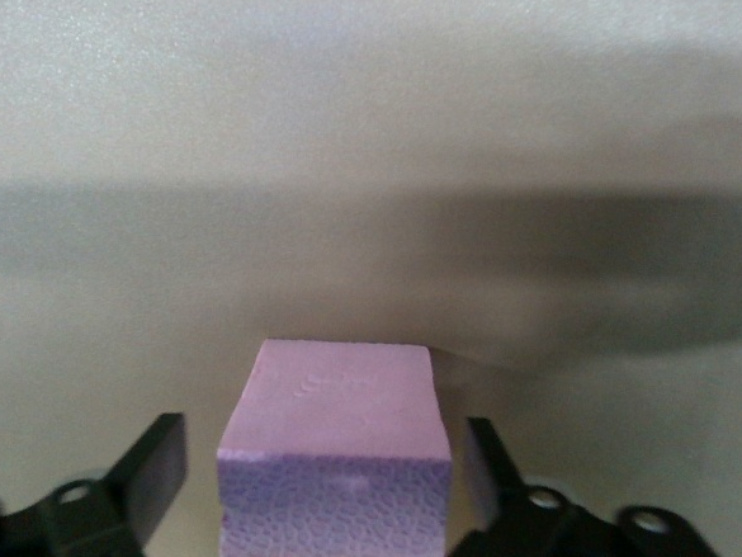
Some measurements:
wrist camera vertical offset from the tool axis to the pink block at (331, 438)
Use a full sentence. -> In the tool frame, the up-or-down offset from the tool line to the pink block at (331, 438) is 0.8 in up.
